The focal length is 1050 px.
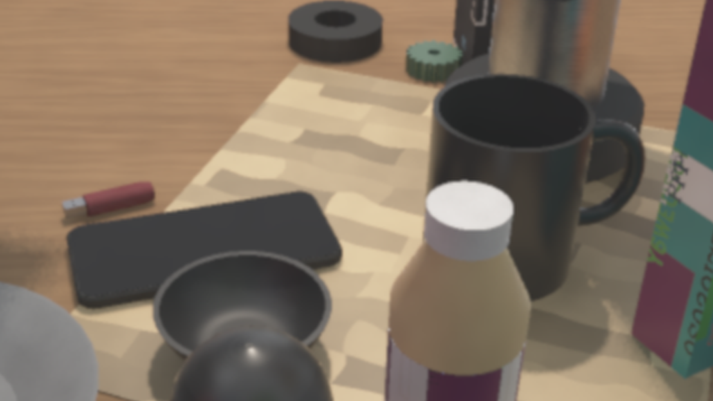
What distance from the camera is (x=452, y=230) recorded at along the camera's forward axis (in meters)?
0.356

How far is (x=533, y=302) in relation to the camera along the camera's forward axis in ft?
1.774

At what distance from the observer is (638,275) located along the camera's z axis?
562 mm

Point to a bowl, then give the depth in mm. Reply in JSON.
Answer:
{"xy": [240, 298], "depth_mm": 524}

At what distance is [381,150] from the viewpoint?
2.178 feet

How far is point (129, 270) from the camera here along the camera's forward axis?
541mm

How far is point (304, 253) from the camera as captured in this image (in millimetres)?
557
